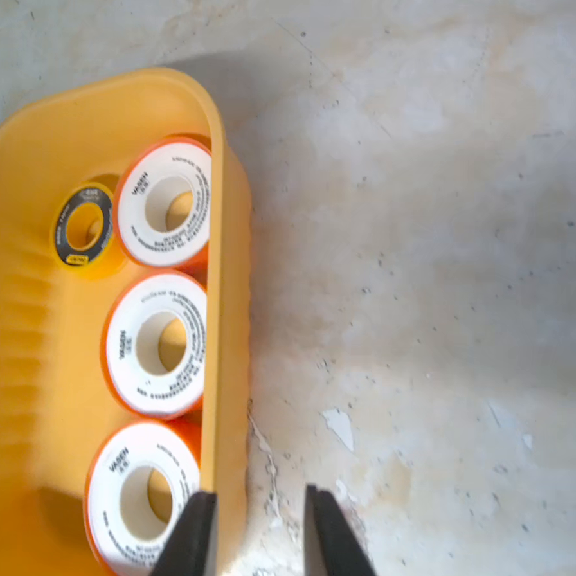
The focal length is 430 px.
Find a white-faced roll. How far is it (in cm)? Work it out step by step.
Pixel: (165, 184)
Opposite edges: (161, 267), (164, 141)
Size in the image = √((164 - 161)² + (267 - 141)²) = 126 px
Real size ≈ 6.7 cm
Depth = focal length × real size / size in the image = 430 × 6.7 / 126 = 22.9 cm
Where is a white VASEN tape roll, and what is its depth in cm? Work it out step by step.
Pixel: (126, 531)
Opposite edges: (97, 558), (176, 422)
Size in the image = √((176 - 97)² + (558 - 422)²) = 157 px
Real size ≈ 7.3 cm
Depth = focal length × real size / size in the image = 430 × 7.3 / 157 = 20.0 cm
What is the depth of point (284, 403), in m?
0.219
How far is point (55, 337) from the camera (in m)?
0.276
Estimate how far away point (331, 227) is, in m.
0.228
